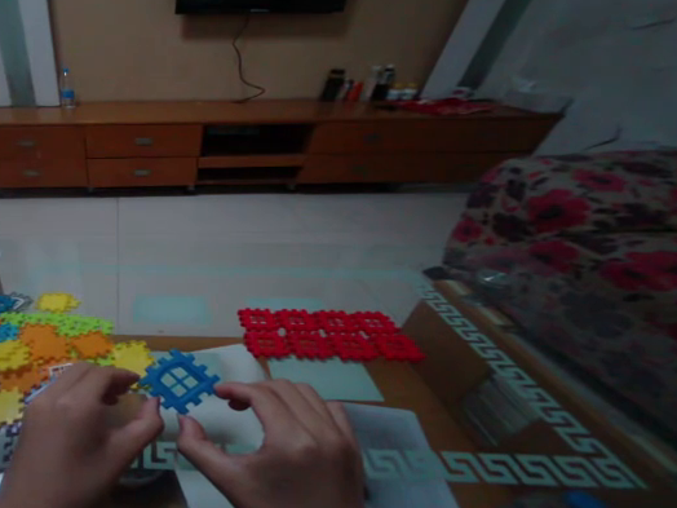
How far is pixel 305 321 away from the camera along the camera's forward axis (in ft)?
2.11

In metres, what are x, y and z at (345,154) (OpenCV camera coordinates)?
(0.028, -0.602, 2.087)

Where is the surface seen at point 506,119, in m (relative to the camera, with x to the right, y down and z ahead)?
(0.651, -0.785, 2.338)

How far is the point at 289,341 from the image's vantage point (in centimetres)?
59.6

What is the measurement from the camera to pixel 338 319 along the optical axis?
2.205ft

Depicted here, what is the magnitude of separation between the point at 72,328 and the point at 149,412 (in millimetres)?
291

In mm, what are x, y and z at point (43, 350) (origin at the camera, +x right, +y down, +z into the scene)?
(-344, 168, 414)

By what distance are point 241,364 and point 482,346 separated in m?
0.33

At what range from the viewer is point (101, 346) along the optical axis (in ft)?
1.52

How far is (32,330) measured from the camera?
0.44 meters

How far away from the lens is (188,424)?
28.6 centimetres

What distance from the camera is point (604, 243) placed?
120.3cm

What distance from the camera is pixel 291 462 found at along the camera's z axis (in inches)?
10.14

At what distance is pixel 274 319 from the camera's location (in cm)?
62.5

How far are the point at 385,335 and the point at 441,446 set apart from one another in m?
0.47
